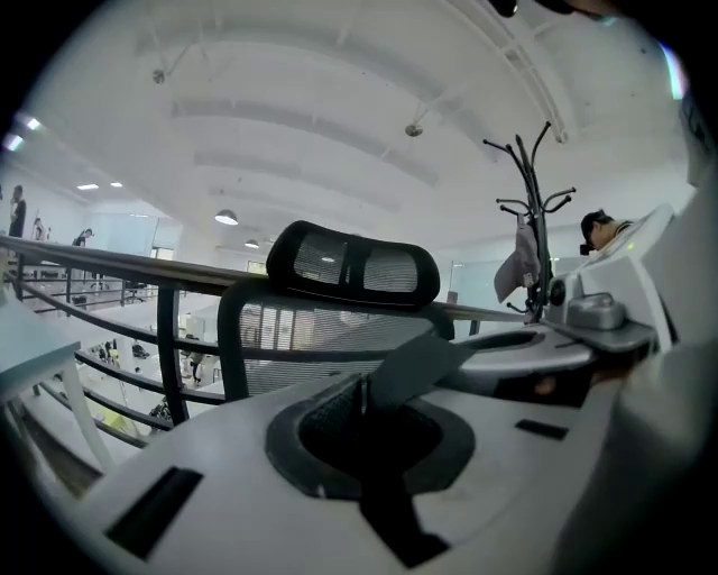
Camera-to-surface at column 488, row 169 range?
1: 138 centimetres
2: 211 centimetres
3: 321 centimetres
2
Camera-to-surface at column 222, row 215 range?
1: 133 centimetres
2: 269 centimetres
2
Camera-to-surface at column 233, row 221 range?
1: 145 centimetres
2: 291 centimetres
2
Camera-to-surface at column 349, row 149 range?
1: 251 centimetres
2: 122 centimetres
1
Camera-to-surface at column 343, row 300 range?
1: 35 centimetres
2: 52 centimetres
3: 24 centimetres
1
